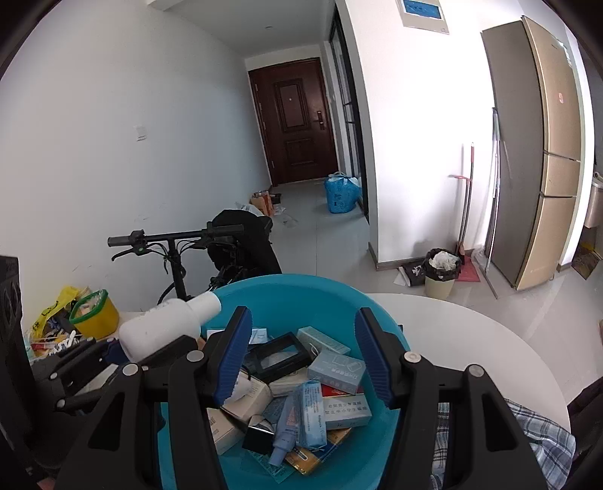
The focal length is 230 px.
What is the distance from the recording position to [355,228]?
2.252 metres

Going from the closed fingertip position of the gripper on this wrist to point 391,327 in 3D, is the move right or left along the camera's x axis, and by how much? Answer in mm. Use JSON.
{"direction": "right", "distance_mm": 102}

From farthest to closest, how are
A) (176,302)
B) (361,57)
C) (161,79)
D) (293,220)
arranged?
(293,220) → (161,79) → (361,57) → (176,302)

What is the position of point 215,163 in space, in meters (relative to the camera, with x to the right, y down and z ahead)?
(-0.798, -0.828, 1.955)

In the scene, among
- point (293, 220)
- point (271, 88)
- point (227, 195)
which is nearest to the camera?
point (227, 195)

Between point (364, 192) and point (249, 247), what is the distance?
5.612 feet

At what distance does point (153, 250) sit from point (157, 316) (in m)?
0.615

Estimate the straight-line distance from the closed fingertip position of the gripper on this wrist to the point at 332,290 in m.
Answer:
0.191

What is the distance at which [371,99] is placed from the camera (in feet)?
3.415

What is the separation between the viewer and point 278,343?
1.043 ft

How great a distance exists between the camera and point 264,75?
10.017 feet

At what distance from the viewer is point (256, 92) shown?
321.2cm

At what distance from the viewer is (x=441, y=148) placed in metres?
1.130

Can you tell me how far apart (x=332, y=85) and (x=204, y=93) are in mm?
1682

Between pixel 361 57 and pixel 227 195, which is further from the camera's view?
pixel 227 195

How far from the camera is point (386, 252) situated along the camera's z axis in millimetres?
1571

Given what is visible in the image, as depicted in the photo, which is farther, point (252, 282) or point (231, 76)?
point (231, 76)

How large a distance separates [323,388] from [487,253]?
6.096 feet

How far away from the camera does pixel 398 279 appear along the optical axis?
150.7 cm

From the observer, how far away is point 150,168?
1.090 m

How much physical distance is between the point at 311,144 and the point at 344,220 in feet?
6.475

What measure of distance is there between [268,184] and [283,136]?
2.967 feet

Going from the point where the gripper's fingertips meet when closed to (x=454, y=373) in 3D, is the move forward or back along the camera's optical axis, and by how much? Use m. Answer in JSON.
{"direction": "back", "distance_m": 0.065}

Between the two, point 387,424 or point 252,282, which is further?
point 252,282

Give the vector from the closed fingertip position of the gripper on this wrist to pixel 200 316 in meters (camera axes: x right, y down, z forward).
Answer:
(-0.078, 0.013, 0.032)

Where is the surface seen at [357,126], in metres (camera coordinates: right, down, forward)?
(0.567, -1.258, 2.027)

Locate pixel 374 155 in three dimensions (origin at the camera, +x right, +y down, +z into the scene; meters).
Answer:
(0.431, -0.563, 1.218)
